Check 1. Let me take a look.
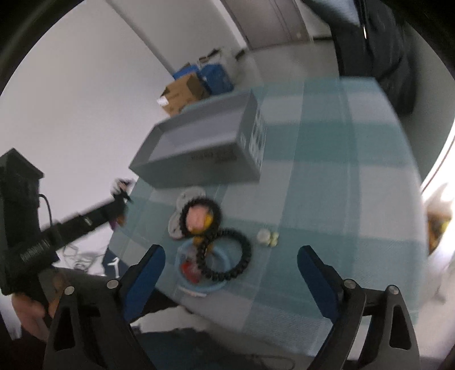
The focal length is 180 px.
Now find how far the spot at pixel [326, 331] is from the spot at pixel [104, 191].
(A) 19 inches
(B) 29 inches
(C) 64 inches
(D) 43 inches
D
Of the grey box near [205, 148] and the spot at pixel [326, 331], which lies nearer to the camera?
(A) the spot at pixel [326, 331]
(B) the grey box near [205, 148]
A
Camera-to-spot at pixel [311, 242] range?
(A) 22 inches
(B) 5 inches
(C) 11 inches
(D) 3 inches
B
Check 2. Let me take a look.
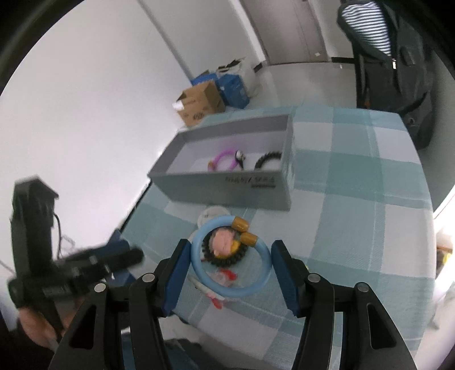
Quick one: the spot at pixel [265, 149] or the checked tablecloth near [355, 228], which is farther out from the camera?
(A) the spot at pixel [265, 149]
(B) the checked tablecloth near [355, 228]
A
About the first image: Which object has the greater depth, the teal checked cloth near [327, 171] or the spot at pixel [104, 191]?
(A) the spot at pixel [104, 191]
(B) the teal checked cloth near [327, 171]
A
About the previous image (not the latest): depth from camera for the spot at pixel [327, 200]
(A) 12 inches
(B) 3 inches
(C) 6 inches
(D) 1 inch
C
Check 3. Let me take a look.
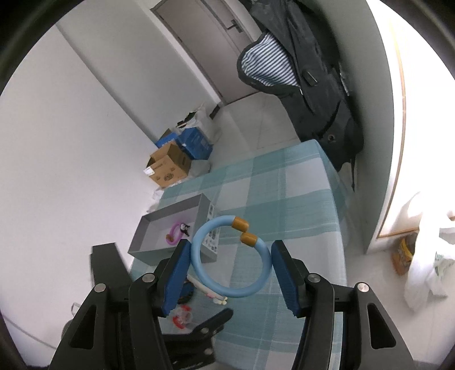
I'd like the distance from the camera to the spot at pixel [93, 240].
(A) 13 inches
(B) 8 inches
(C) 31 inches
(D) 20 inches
C
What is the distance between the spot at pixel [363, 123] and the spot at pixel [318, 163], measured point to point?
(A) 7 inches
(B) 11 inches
A
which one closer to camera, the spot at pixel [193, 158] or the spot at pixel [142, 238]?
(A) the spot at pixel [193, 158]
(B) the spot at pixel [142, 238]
B
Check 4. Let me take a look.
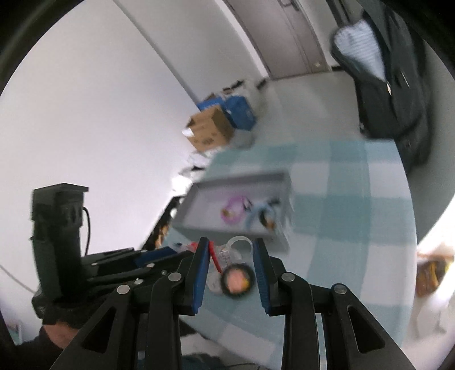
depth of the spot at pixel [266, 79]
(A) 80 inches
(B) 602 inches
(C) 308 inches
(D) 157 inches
A
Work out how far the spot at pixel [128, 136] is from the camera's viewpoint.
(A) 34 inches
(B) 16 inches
A
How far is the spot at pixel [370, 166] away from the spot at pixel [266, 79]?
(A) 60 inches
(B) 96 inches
B
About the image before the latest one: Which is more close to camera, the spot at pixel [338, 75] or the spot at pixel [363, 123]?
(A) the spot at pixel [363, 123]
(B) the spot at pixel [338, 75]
B
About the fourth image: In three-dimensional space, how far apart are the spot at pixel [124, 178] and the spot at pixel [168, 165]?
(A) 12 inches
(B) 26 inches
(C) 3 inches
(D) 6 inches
A
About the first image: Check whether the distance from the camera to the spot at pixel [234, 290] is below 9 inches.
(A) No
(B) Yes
B
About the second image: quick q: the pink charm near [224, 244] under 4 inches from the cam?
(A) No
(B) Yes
A
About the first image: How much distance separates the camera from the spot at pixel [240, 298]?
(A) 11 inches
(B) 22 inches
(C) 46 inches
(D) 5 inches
D
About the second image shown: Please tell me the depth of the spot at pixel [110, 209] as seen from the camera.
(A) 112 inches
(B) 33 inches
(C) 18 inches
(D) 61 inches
B
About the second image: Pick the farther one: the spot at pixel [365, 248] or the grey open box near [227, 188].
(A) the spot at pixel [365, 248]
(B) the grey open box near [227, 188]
B
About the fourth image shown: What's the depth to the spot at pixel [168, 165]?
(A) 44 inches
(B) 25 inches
A
